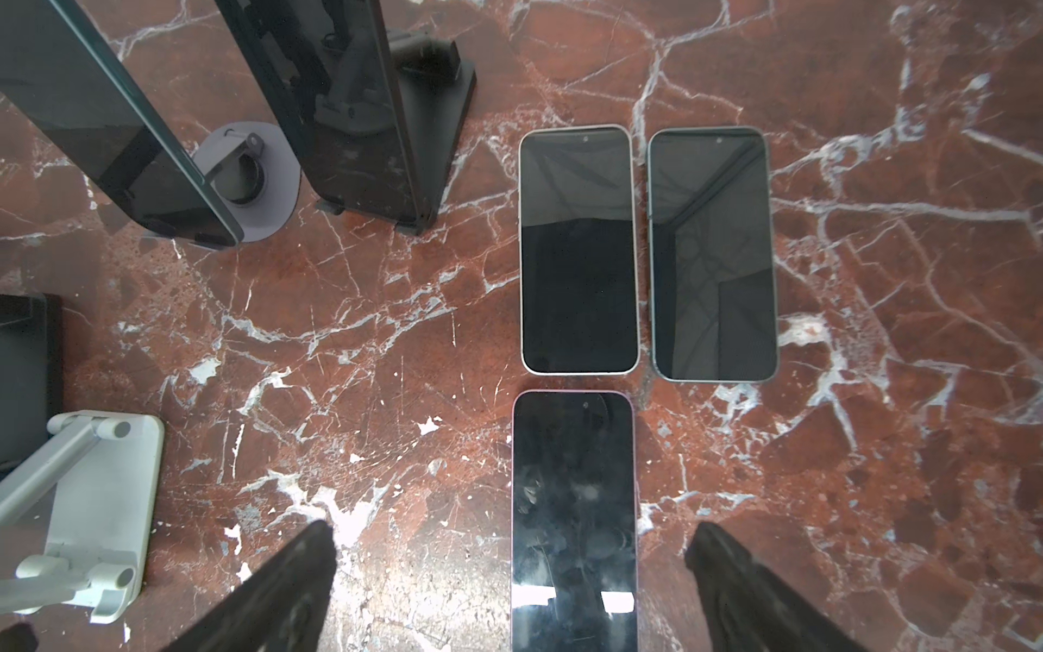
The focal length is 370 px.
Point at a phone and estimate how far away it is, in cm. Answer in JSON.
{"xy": [577, 238], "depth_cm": 23.1}
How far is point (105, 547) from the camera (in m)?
0.229
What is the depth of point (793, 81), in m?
0.240
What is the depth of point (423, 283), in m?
0.242
